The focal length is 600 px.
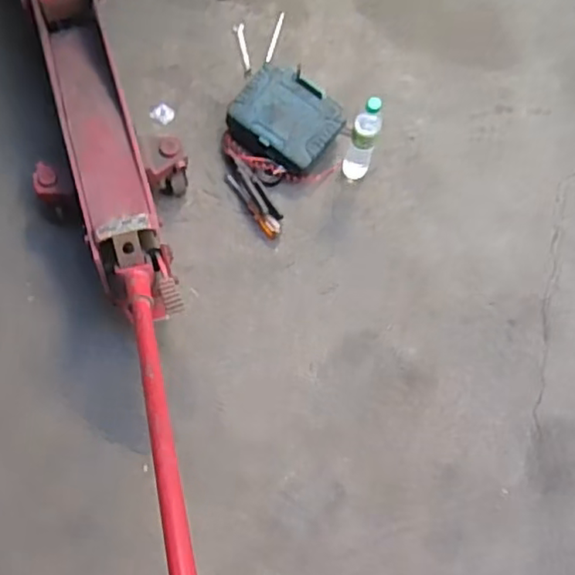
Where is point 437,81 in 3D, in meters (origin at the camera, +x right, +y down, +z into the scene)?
(0.343, -0.451, 1.590)

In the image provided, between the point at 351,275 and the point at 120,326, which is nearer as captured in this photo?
the point at 120,326

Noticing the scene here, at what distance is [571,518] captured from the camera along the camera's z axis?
47.10 inches

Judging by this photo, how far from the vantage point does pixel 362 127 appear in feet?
4.53

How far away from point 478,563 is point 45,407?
3.114 ft

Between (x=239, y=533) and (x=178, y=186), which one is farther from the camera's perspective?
(x=178, y=186)

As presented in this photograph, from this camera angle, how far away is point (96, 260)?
1205 mm

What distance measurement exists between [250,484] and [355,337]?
0.39m

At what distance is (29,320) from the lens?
1.28 m

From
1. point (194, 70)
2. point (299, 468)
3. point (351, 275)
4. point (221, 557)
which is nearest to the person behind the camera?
point (221, 557)

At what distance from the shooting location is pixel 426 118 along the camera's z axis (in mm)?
1568

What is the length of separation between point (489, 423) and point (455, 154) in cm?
63.2

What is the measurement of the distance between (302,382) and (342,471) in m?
0.21

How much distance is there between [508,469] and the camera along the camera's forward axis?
1.23m

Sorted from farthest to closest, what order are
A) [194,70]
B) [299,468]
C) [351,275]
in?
[194,70], [351,275], [299,468]

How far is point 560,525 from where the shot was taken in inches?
46.89

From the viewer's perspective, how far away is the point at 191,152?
1.50 meters

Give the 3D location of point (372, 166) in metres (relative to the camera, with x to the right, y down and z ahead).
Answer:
(0.194, -0.259, 1.541)

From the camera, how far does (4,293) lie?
4.282 ft

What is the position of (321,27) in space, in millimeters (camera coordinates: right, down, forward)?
(71, -594, 1650)

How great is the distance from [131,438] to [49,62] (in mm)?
813

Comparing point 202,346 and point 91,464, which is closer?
point 91,464

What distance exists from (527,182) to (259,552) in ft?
3.38
